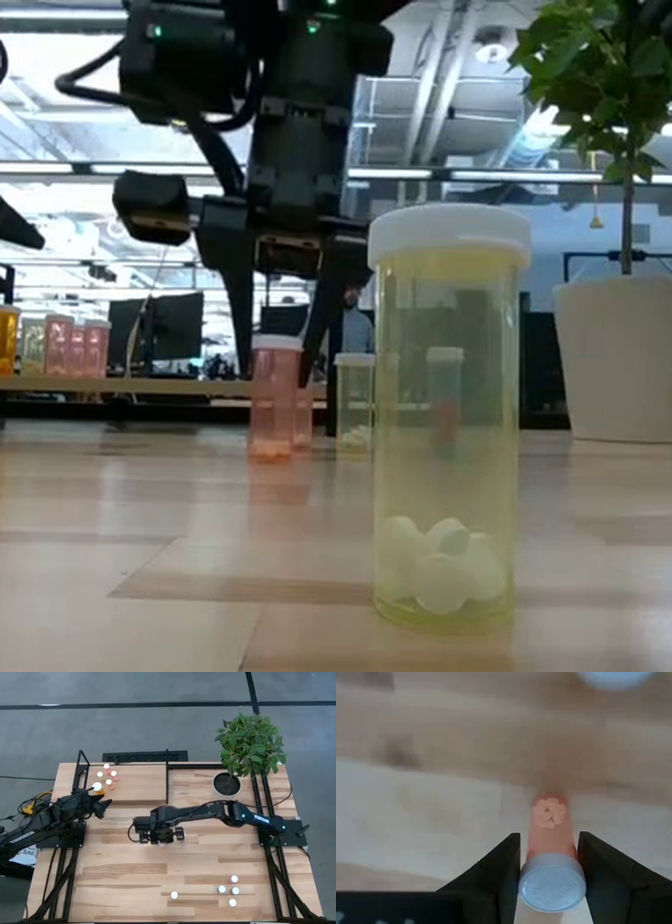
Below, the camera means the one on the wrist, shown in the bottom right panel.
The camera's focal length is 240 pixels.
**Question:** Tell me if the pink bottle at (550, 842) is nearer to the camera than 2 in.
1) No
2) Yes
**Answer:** 1

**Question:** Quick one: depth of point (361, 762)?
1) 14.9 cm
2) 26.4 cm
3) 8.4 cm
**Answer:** 1

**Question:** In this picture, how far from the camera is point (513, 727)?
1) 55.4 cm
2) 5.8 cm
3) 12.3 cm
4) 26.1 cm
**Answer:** 3

